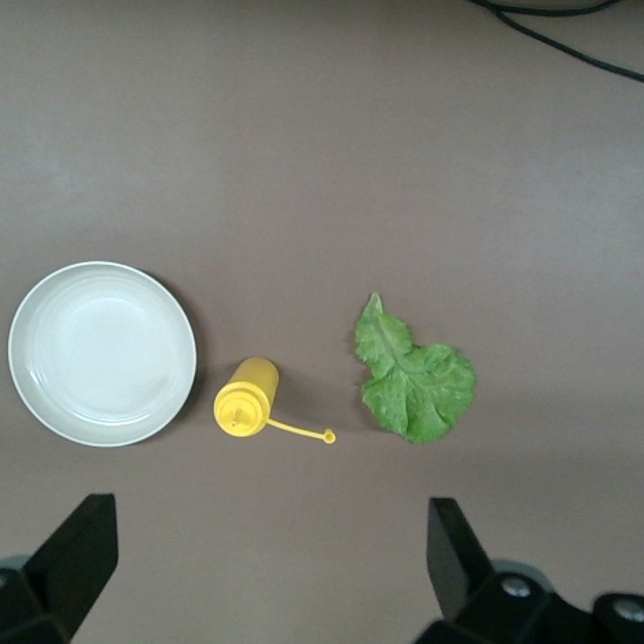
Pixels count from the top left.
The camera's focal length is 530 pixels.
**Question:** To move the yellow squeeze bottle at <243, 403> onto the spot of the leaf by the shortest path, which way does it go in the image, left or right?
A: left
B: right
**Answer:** B: right

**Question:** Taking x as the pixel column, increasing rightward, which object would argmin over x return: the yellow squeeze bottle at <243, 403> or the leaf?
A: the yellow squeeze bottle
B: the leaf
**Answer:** A: the yellow squeeze bottle

